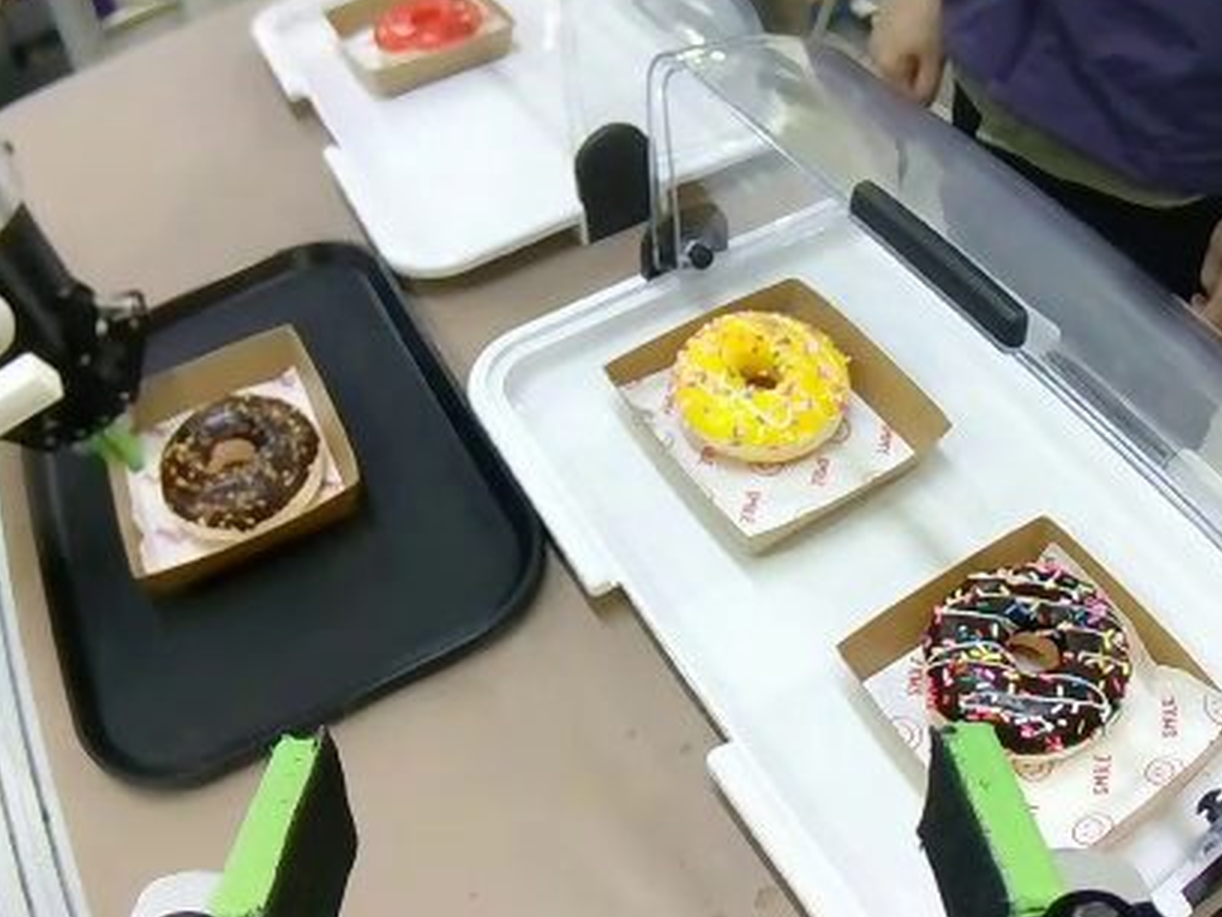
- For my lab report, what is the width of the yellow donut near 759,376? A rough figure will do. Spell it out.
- Nine centimetres
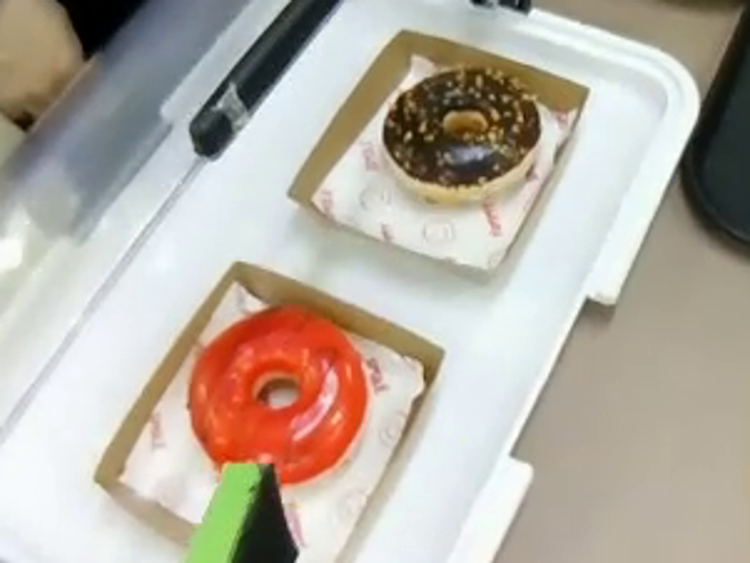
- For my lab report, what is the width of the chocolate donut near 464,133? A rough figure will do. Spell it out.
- Nine centimetres
